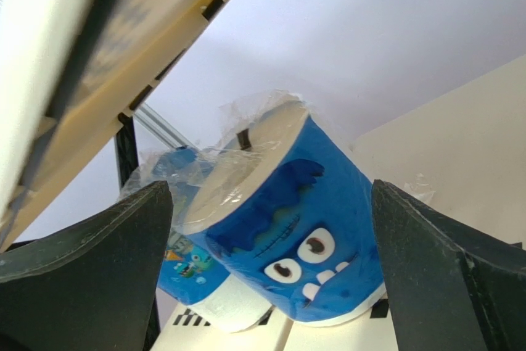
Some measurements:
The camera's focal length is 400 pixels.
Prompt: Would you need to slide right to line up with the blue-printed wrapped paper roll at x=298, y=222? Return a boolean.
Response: True

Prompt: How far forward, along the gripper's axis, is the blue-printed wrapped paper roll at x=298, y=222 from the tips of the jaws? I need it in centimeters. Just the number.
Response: 2.1

